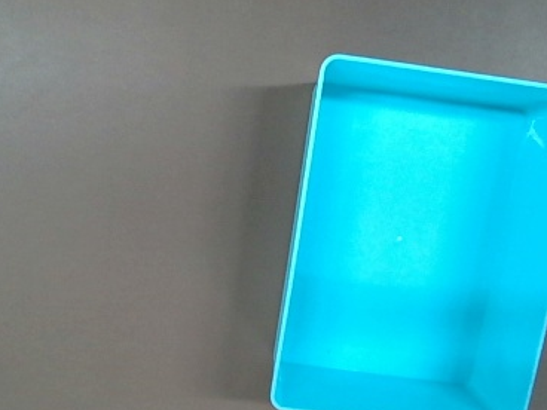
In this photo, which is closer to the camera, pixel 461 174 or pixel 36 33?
pixel 36 33

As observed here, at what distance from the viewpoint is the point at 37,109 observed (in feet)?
1.906

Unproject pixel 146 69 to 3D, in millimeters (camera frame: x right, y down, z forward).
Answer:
(-129, -137, 586)

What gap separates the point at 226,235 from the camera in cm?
60.7

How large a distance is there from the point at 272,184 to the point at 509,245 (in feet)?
0.836

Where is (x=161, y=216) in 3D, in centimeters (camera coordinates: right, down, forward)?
(-11.8, 1.2, 60.0)

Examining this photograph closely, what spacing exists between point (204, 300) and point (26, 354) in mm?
206

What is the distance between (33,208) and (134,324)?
0.163 metres

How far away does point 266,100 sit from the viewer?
1.964 feet

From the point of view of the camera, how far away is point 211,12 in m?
0.587

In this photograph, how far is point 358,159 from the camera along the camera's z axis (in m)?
0.613

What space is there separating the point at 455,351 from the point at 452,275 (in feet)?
0.284

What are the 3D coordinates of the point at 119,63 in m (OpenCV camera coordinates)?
(-0.156, -0.142, 0.583)

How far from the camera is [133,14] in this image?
0.580 metres

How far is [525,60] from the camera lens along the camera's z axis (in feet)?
2.020

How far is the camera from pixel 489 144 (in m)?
0.622

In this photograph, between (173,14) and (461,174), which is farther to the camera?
(461,174)

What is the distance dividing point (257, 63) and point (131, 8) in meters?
0.137

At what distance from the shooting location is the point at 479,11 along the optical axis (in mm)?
608

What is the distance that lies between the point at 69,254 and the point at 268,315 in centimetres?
22.3
